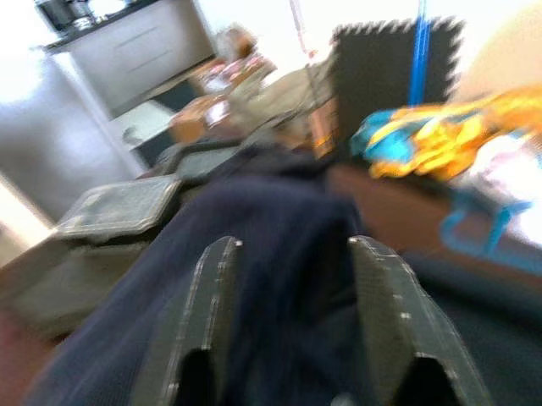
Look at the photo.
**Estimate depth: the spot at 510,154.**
50.6 centimetres

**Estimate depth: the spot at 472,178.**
49.6 centimetres

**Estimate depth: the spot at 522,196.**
45.5 centimetres

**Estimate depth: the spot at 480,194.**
47.4 centimetres

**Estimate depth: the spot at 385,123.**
62.4 centimetres

